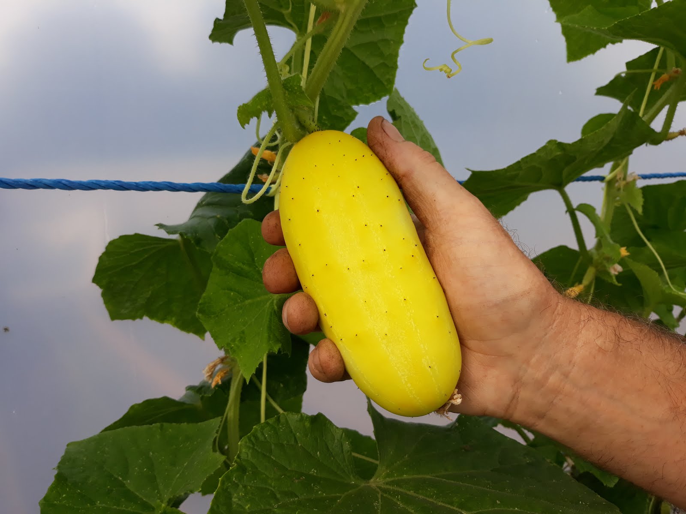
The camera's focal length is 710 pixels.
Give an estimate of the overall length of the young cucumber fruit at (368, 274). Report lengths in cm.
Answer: 14.5 centimetres.
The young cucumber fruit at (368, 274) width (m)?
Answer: 0.058 metres.
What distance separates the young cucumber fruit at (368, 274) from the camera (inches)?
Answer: 13.3 inches.
